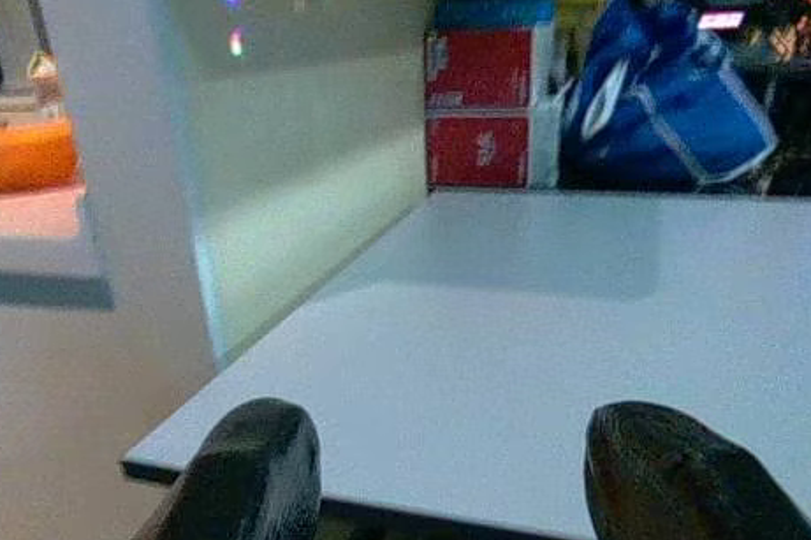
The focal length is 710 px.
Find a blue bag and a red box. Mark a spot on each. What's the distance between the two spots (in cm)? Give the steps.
Blue bag: at (660, 113), depth ≈ 95.0 cm
Red box: at (488, 69), depth ≈ 93.6 cm
Offset across the image ≈ 24.1 cm
Depth offset = 95.0 - 93.6 = 1.4 cm
Distance = sqrt(offset across the image^2 + depth offset^2) = sqrt(24.1^2 + 1.4^2) = 24.1 cm
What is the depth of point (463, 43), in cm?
93.2
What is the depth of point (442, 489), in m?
0.366
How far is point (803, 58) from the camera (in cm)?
109.8
